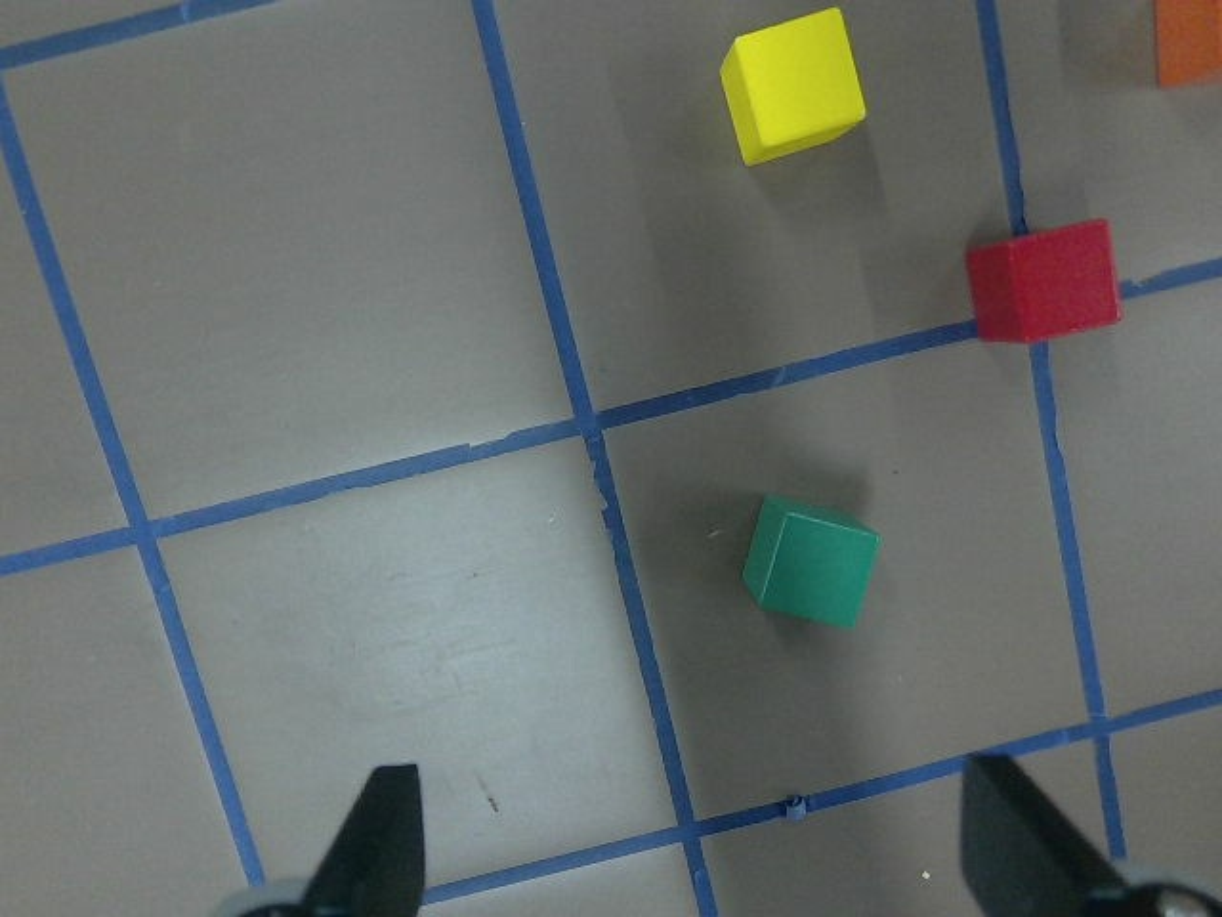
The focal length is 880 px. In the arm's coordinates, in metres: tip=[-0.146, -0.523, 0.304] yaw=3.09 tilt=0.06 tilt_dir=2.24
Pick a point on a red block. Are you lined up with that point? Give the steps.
Red block: at (1041, 285)
Where the gripper would land: (616, 481)
Gap right in the picture: about 0.199 m
Gap up in the picture: about 0.099 m
Picture right, in the arm's axes = (cos(yaw), sin(yaw)) = (cos(3.09), sin(3.09)) = (-0.999, 0.052)
Picture up, in the arm's axes = (-sin(yaw), cos(yaw)) = (-0.052, -0.999)
Move = gap right * picture right + gap up * picture up = 0.199 * (-0.999, 0.052) + 0.099 * (-0.052, -0.999) = (-0.204, -0.089) m
New position = tip + move = (-0.146, -0.523) + (-0.204, -0.089) = (-0.350, -0.612) m
Length of the move = sqrt((-0.204)^2 + (-0.089)^2) = 0.223 m
Lined up (within 0.02 m)? 0.223 >= 0.02, so no
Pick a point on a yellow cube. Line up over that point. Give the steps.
Yellow cube: at (791, 81)
Where the gripper would land: (616, 481)
Gap right in the picture: about 0.078 m
Gap up in the picture: about 0.190 m
Picture right, in the arm's axes = (cos(yaw), sin(yaw)) = (cos(3.09), sin(3.09)) = (-0.999, 0.052)
Picture up, in the arm's axes = (-sin(yaw), cos(yaw)) = (-0.052, -0.999)
Move = gap right * picture right + gap up * picture up = 0.078 * (-0.999, 0.052) + 0.190 * (-0.052, -0.999) = (-0.088, -0.186) m
New position = tip + move = (-0.146, -0.523) + (-0.088, -0.186) = (-0.234, -0.709) m
Length of the move = sqrt((-0.088)^2 + (-0.186)^2) = 0.206 m
Lined up already (within 0.02 m)? 0.206 >= 0.02, so no
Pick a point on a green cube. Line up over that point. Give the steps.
Green cube: at (808, 568)
Where the gripper would land: (616, 481)
Gap right in the picture: about 0.091 m
Gap up in the picture: about -0.036 m
Picture right, in the arm's axes = (cos(yaw), sin(yaw)) = (cos(3.09), sin(3.09)) = (-0.999, 0.052)
Picture up, in the arm's axes = (-sin(yaw), cos(yaw)) = (-0.052, -0.999)
Move = gap right * picture right + gap up * picture up = 0.091 * (-0.999, 0.052) + (-0.036) * (-0.052, -0.999) = (-0.089, 0.041) m
New position = tip + move = (-0.146, -0.523) + (-0.089, 0.041) = (-0.235, -0.482) m
Length of the move = sqrt((-0.089)^2 + 0.041^2) = 0.098 m
Lined up already (within 0.02 m)? 0.098 >= 0.02, so no
